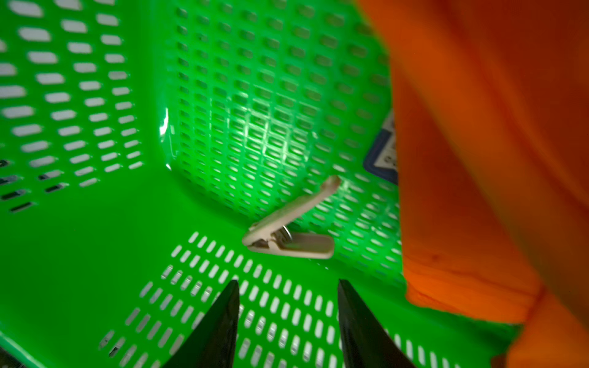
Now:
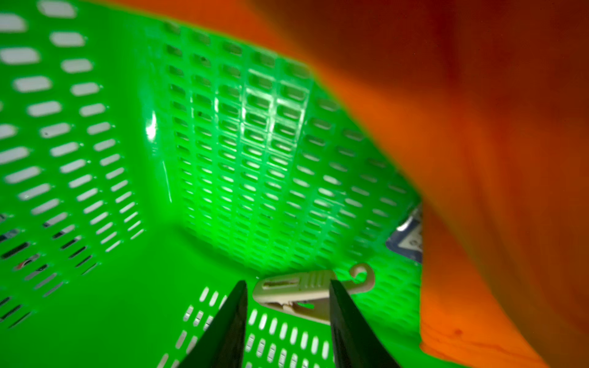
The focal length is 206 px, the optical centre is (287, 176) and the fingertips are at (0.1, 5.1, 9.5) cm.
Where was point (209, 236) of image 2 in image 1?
[202, 177]
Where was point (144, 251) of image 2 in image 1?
[141, 187]
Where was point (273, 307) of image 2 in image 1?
[260, 249]
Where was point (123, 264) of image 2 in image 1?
[120, 192]
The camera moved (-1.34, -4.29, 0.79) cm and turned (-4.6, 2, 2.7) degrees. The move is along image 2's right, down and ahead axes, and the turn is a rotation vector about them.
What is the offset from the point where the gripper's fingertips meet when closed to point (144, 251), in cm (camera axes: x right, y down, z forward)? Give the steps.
In image 1: (141, 187)
Lens distortion: small
Corrected for the turn = (141, 187) rotated by (4.6, -2, -2.7) degrees = (131, 178)
Disparity in y = 178 - 251 = -73 px
Pixels from centre = 178 - 176 = 2 px
Depth = (focal length * move down - pixels from centre * move ahead) / disparity = (206 * (-4.29) - 2 * 0.79) / (-73) = (-883.74 - 1.58) / (-73) = -885.32 / (-73) = 12.1 cm
Right of the camera ~ -8.4 cm
Down from the camera ~ 4.1 cm
From the fingertips = (right, down, depth) - fingertips = (-8.4, 4.1, 12.1) - (0.1, 5.1, 9.5) = (-8.5, -1.0, 2.6) cm
Between the fingers? no
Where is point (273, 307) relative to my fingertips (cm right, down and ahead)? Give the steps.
In image 1: (260, 249)
Lens distortion: small
Corrected for the turn = (260, 249) rotated by (4.6, -2, -2.7) degrees = (256, 232)
Disparity in y = 232 - 307 = -75 px
Pixels from centre = 232 - 176 = 56 px
Depth = (focal length * move down - pixels from centre * move ahead) / disparity = (206 * (-4.29) - 56 * 0.79) / (-75) = (-883.74 - 44.24) / (-75) = -927.98 / (-75) = 12.4 cm
Right of the camera ~ -0.9 cm
Down from the camera ~ 7.4 cm
From the fingertips = (right, down, depth) - fingertips = (-0.9, 7.4, 12.4) - (0.1, 5.1, 9.5) = (-1.0, 2.3, 2.9) cm
Between the fingers? no
